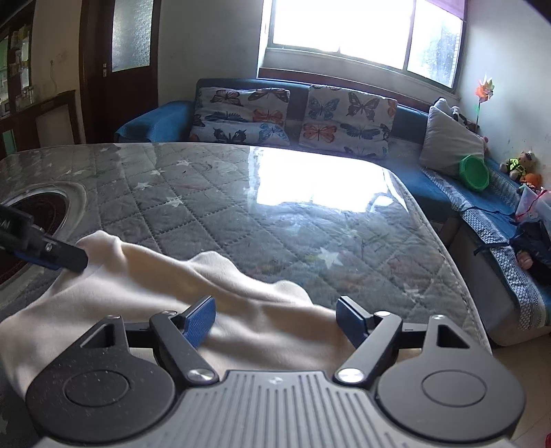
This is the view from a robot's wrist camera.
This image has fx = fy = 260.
The straight-line distance between the green bowl @ column 475, row 172 and the blue sofa @ column 430, row 193 is 2 ft.
Of the two, the garment @ column 138, row 293 and the green bowl @ column 475, row 172, the one nearest the camera is the garment.
The distance from the camera to the blue sofa @ column 430, row 193 is 4 ft.
